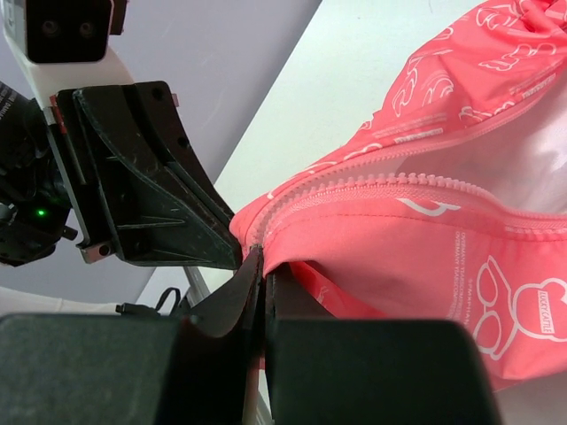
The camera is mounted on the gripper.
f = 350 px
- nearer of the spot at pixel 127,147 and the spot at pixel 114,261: spot at pixel 127,147
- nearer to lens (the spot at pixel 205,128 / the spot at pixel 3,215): spot at pixel 3,215
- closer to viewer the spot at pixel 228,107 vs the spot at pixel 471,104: spot at pixel 471,104
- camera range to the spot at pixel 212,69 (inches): 29.6
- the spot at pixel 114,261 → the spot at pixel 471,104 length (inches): 32.2
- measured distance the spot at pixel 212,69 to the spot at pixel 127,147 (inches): 25.4
